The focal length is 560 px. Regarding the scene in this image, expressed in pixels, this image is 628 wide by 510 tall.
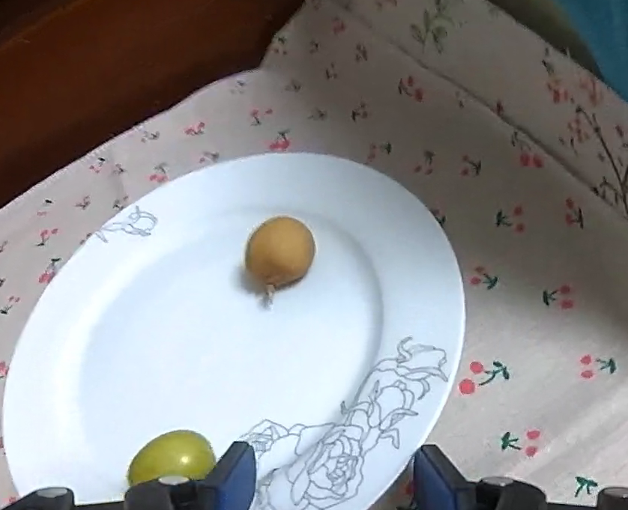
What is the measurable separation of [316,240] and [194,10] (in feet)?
0.694

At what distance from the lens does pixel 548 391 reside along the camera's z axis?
170 millimetres

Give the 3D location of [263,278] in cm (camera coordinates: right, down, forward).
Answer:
(-2.0, 0.9, 22.5)

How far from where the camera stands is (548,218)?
8.12 inches

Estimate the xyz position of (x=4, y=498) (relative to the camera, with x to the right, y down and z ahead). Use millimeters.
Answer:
(-140, 104, 204)

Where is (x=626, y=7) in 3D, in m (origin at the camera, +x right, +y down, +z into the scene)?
(0.084, -0.071, 0.125)

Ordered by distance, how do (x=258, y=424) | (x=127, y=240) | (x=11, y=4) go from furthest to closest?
(x=11, y=4), (x=127, y=240), (x=258, y=424)

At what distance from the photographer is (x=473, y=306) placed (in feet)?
0.673

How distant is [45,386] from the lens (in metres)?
0.227

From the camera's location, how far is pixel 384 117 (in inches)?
11.30

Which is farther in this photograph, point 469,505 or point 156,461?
point 156,461

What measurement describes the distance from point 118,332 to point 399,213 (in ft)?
0.445

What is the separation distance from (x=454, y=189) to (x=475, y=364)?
8.8 centimetres

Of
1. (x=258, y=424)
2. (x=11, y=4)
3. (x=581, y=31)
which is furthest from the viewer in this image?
(x=11, y=4)

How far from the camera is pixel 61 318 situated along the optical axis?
0.252m

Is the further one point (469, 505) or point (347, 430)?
point (347, 430)

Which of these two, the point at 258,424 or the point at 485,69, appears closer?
the point at 258,424

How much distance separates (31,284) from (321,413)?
20.5 cm

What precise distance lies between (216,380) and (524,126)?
0.158 meters

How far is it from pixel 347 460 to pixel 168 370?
3.61 inches

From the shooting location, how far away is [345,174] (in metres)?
0.256

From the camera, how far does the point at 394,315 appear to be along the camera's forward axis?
0.656 ft

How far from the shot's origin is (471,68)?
22.4 centimetres
